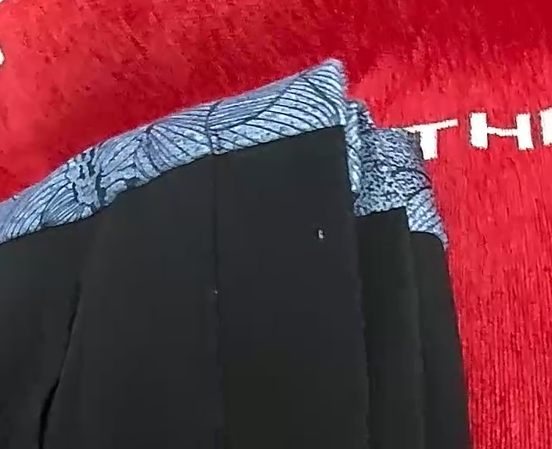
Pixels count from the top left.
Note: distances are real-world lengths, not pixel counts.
dist the spot at (x=267, y=206) to the spot at (x=211, y=140)? Reply in plain English.
I'd say 3.8 cm.
Relative to the spot at (x=239, y=430), how far back does the spot at (x=211, y=140) sit? Reply in plain English.
Something like 5.2 cm.
The spot at (x=267, y=206) or the spot at (x=497, y=73): which one is farther away from the camera? Reply in plain English.
I think the spot at (x=497, y=73).
Distance, the spot at (x=324, y=430) to the spot at (x=316, y=59)? Reply in plain English.
roughly 21.0 cm
Of the two, the spot at (x=316, y=59) and the spot at (x=324, y=430), which one is farther back? Reply in plain English.
The more distant is the spot at (x=316, y=59).
Tell me how far into the scene the spot at (x=23, y=424) sits, measured from the camera. Reply in plain English.
The camera is 14.6 cm from the spot at (x=23, y=424).
Please estimate how far the spot at (x=239, y=430) lies from the spot at (x=497, y=73). Reply in plain English.
Best guess: 21.7 cm.
